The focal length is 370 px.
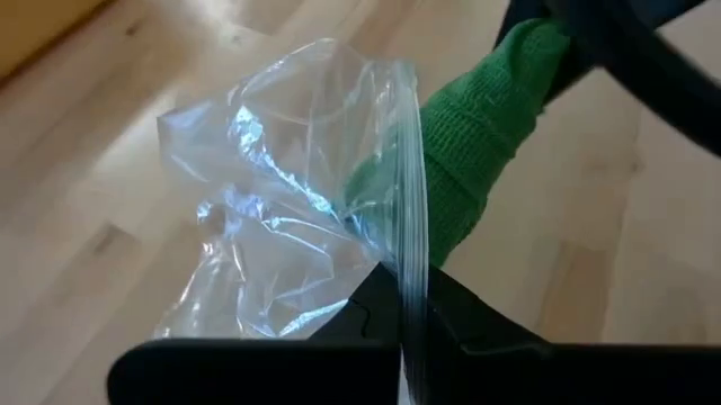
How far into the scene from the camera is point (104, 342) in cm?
18.3

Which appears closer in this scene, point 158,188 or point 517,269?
point 517,269

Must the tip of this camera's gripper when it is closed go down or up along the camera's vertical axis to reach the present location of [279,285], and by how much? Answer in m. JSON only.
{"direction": "down", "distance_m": 0.022}

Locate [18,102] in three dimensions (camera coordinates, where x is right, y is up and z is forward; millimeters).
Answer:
(-255, 76, 267)

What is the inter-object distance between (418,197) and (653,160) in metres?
0.21

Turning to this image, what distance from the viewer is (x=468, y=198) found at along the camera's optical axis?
4.29 inches

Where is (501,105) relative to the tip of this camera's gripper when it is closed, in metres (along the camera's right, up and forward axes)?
(0.033, 0.050, 0.003)

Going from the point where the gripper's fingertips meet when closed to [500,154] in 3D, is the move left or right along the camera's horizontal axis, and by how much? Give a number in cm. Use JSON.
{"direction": "right", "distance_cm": 3.3}

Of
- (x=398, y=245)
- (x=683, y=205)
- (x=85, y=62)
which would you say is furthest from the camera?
(x=85, y=62)

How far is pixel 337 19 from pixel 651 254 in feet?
0.91

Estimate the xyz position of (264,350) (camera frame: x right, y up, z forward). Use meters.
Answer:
(-0.009, -0.014, 0.034)

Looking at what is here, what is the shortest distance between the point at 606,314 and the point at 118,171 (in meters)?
0.30

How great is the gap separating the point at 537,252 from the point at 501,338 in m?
0.16

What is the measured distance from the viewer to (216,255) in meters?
0.20

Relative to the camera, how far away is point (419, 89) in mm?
261

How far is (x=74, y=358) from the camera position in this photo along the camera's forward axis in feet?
0.59

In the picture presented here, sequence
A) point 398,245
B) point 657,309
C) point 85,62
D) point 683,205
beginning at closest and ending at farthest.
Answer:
point 398,245
point 657,309
point 683,205
point 85,62

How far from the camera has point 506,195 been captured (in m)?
0.22

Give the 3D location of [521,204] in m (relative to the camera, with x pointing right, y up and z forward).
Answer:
(0.093, 0.001, 0.214)

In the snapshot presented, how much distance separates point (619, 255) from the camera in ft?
0.64

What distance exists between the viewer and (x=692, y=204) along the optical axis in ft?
0.69

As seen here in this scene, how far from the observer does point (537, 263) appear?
19.6 centimetres

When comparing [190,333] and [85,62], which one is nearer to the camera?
[190,333]

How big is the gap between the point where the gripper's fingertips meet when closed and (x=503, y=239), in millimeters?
116

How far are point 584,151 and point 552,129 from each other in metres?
0.02

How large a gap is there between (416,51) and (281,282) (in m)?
0.20
